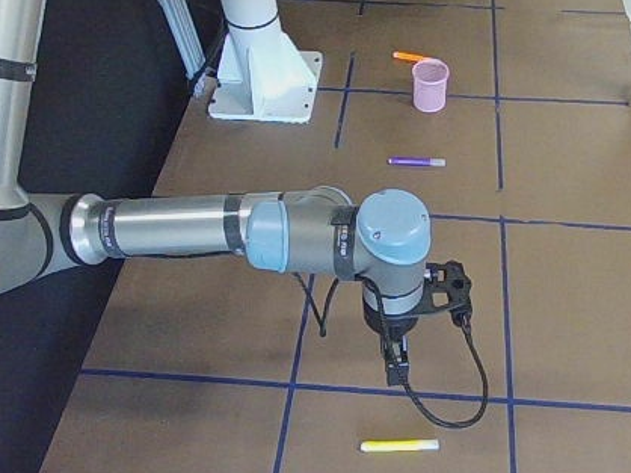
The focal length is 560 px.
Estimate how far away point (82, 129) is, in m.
1.128
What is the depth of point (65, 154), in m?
1.080
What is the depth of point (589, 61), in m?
1.557
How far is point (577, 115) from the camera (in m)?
1.432
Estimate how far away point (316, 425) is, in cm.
98.2
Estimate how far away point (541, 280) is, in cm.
115.0
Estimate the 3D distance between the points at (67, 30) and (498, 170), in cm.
93.0
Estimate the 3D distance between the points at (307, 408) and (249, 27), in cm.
85.0
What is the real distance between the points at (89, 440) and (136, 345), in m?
0.178
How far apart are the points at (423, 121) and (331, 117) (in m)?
0.235
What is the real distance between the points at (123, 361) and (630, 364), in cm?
95.4
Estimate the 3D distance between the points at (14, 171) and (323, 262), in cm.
36.0
